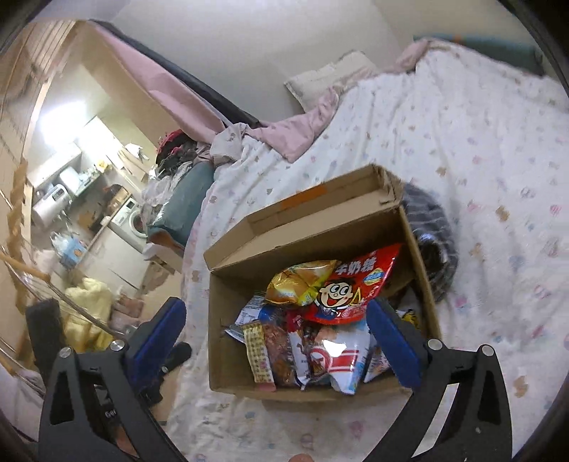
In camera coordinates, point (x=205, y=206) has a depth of 58 cm.
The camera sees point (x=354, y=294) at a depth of 22 cm.
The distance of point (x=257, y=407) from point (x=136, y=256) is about 267 cm.
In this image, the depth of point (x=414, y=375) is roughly 6 cm.
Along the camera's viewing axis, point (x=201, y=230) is 54 cm out.
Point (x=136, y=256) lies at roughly 232 cm from the camera.
